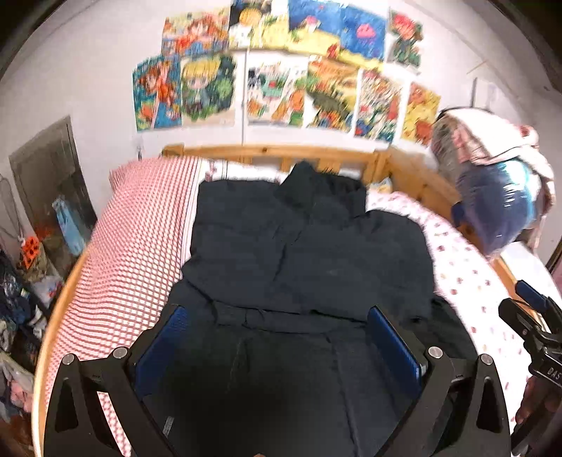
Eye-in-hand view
**Is point (297, 142) in front of point (393, 356), as seen from the camera?**
No.

**Point (444, 146) vs point (244, 398): how much deeper into the scene is the first? Answer in a sentence.**
It's 37.1 centimeters farther away.

**Work out whether point (191, 373) or point (447, 241) is the more distant one. Answer in a sentence.**
Point (447, 241) is more distant.

**In three-dimensional space, how far apart are point (297, 142) and point (444, 146)? Answer in a sentence.**
It's about 67.6 centimeters.

